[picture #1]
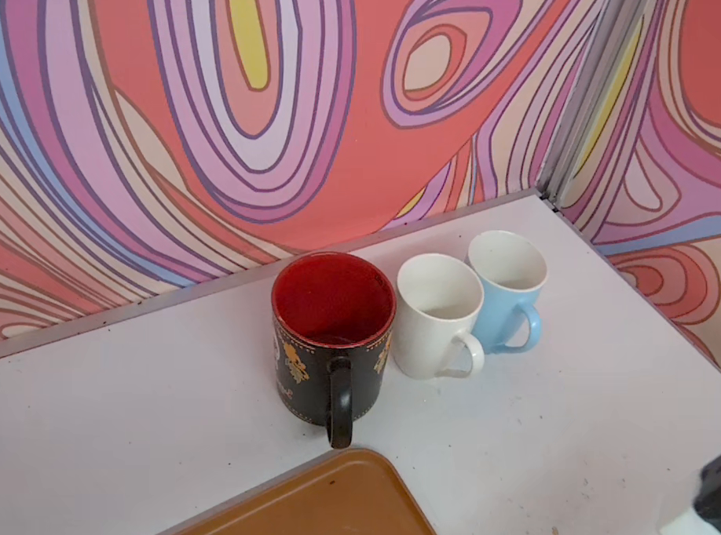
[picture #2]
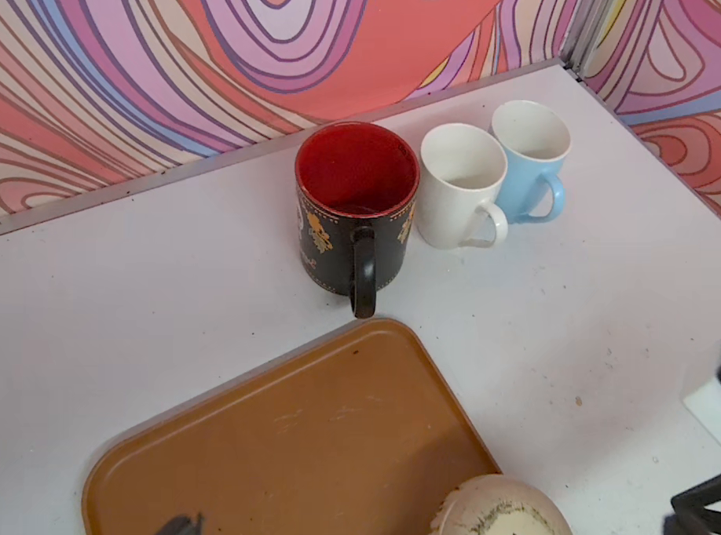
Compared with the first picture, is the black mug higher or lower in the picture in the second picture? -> higher
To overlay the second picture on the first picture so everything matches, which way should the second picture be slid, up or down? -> down
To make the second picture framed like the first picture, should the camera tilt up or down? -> up
